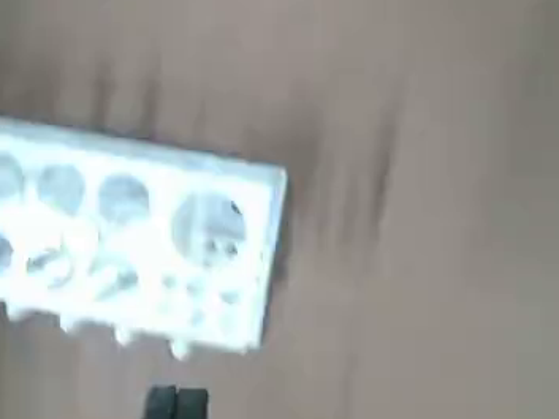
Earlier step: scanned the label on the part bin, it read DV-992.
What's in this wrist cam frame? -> A blurry view of a bright white rectangular object with round holes on a brownish-grey surface, with dark gripper tips at the bottom edge.
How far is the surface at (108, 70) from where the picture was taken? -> 33.6 cm.
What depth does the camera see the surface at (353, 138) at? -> 32.9 cm.
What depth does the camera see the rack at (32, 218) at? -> 24.8 cm.
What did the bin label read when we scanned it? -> DV-992
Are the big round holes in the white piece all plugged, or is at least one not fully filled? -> Can't tell, too blurry and overexposed
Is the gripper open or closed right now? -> Looks closed, or nearly so
